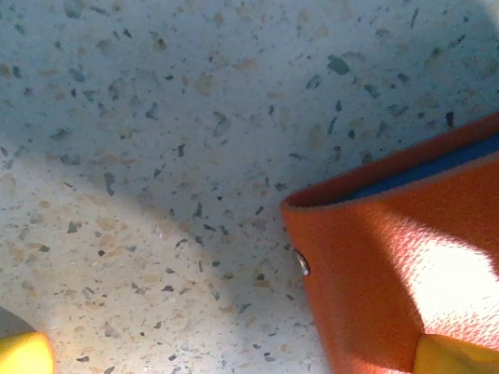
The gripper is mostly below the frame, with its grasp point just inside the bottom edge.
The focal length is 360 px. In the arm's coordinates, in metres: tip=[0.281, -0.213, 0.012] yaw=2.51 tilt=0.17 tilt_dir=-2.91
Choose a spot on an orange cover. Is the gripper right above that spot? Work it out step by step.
Orange cover: pixel (413, 260)
Where the gripper would land: (226, 343)
Error right in the picture ≈ 0.038 m
Error up in the picture ≈ 0.031 m
Picture right, in the arm's axes = (cos(yaw), sin(yaw)) = (cos(2.51), sin(2.51)) = (-0.807, 0.590)
Picture up, in the arm's axes = (-sin(yaw), cos(yaw)) = (-0.590, -0.807)
Move = error right × picture right + error up × picture up = 0.038 × (-0.807, 0.590) + 0.031 × (-0.590, -0.807) = (-0.049, -0.003) m
Target = tip + move = (0.281, -0.213) + (-0.049, -0.003) = (0.232, -0.216) m
Length of the move = √((-0.049)² + (-0.003)²) = 0.049 m
Lined up (within 0.02 m)? 0.049 ≥ 0.02, so no
